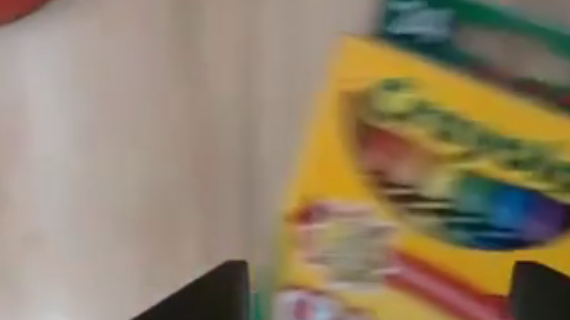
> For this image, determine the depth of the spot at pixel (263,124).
170 mm
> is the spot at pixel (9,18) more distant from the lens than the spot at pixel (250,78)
Yep
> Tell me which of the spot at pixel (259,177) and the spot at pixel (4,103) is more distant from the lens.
The spot at pixel (4,103)
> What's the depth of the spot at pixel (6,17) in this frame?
193 mm
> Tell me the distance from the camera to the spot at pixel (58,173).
203 mm
